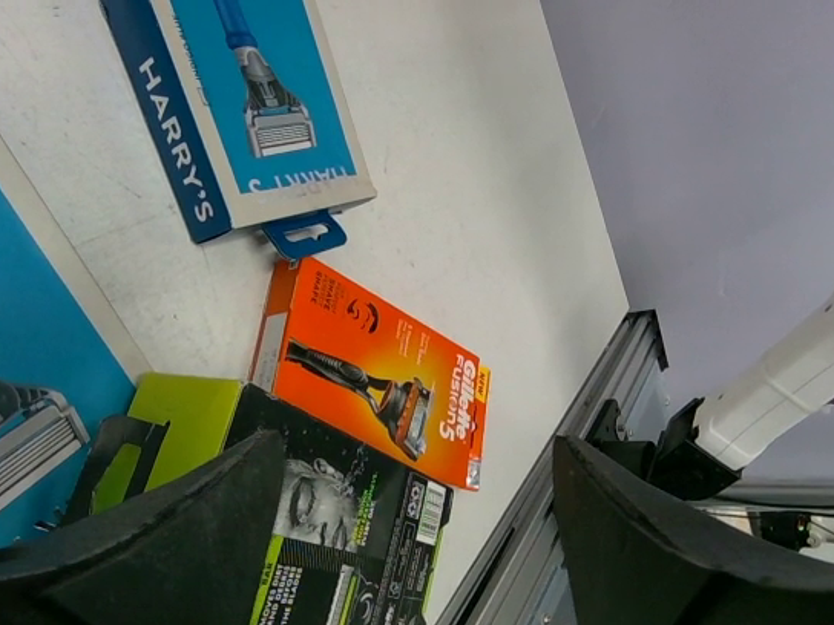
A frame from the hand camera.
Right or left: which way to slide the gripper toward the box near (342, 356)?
left
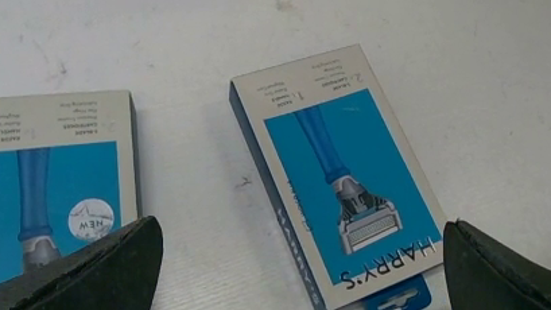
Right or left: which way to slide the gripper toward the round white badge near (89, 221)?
left
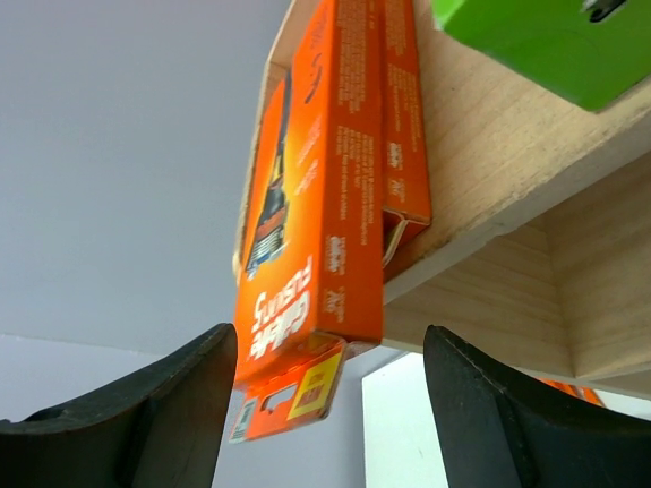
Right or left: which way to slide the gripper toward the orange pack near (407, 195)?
right
